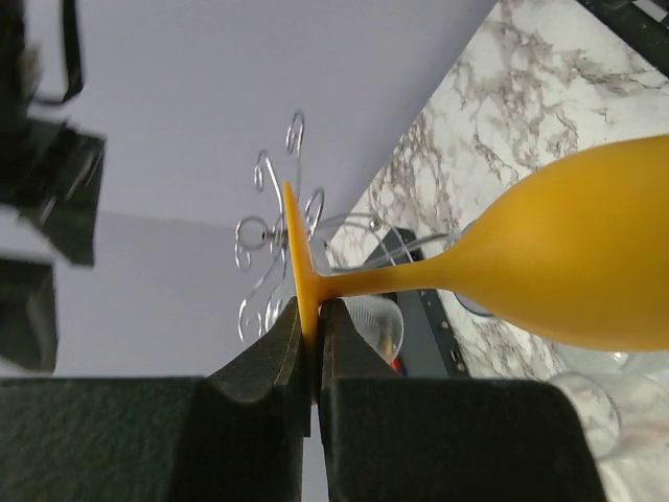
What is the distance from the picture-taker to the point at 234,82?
2.295ft

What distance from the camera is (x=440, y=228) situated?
692 millimetres

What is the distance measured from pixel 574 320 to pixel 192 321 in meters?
0.774

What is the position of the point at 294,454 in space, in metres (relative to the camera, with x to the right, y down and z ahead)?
(-0.008, 0.038, 0.078)

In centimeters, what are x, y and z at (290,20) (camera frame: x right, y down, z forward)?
(-7.5, -36.9, 63.7)

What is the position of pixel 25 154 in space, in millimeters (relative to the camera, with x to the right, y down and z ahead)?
(-141, -46, 182)

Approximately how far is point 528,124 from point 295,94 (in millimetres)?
402

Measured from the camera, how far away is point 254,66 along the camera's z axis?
0.685 meters

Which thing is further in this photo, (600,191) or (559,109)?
(559,109)

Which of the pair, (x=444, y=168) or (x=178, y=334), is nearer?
(x=444, y=168)

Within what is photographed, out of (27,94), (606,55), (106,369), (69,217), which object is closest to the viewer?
(27,94)

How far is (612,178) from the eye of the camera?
0.421 feet

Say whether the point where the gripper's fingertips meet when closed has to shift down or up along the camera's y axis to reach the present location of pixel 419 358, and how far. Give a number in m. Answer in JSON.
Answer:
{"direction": "down", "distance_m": 0.139}

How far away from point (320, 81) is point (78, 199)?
1.875ft

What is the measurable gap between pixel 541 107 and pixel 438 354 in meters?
0.370

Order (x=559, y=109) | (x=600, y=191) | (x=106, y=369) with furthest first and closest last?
(x=106, y=369) → (x=559, y=109) → (x=600, y=191)

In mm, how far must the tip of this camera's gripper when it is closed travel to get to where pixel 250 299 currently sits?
762

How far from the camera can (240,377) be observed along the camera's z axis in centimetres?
7.8

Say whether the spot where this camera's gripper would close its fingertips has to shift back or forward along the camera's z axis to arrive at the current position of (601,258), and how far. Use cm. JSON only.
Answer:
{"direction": "back", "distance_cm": 2.6}

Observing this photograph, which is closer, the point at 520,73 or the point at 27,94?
the point at 27,94

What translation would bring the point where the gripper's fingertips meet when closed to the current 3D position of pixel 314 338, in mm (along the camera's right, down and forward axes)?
(0, 4, -34)

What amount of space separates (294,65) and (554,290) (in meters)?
0.675

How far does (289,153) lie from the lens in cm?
84.1

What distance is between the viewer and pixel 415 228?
0.753 metres

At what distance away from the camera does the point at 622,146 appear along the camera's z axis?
0.140 m

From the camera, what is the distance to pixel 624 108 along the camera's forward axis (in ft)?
1.476

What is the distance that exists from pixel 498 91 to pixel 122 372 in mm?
761
